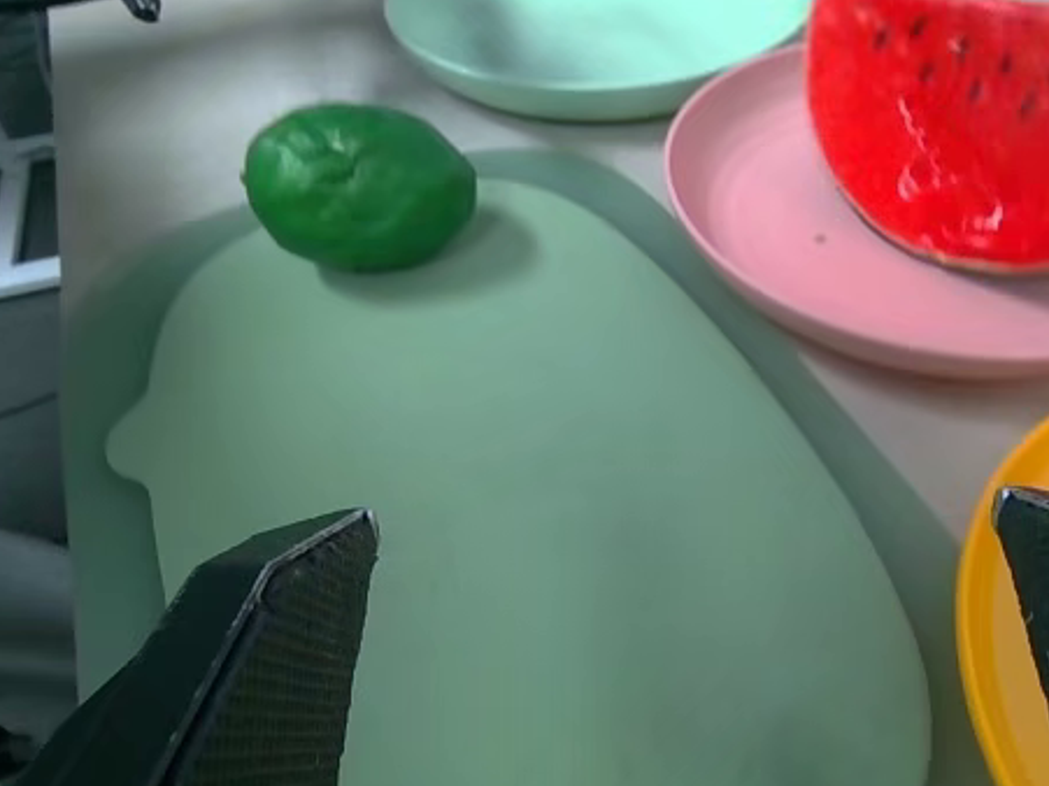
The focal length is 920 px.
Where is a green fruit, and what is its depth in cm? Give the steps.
Pixel: (357, 189)
Opposite edges: (247, 188), (475, 188)
Size in the image = 475 − 247 = 228 px
Physical size ≈ 7.0 cm
Depth = focal length × physical size / size in the image = 920 × 7.0 / 228 = 28.2 cm
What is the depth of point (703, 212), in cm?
32.4
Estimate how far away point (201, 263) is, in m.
0.320
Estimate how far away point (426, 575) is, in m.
0.233
